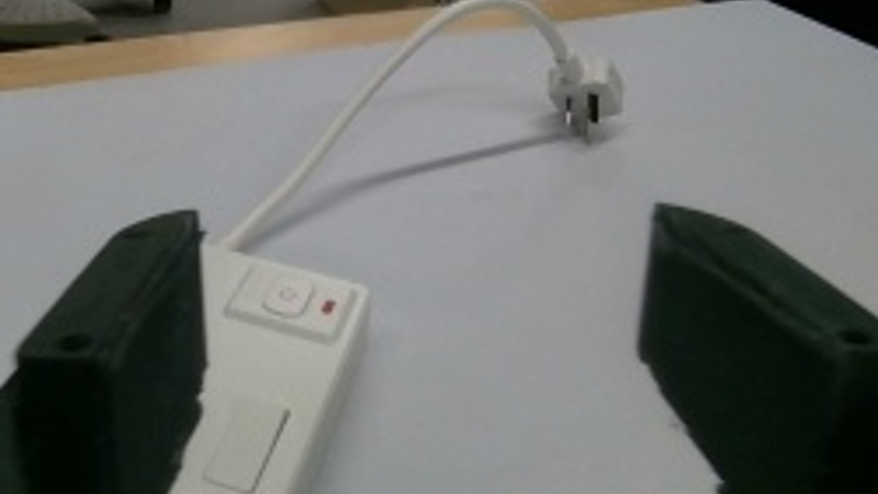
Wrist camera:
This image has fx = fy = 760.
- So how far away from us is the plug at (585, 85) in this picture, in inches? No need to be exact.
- about 16 inches
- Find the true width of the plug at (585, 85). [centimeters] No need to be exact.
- about 3 centimeters
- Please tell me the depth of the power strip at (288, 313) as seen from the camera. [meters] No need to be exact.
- about 0.25 meters
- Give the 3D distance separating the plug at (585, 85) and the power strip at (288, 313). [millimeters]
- about 234 millimeters
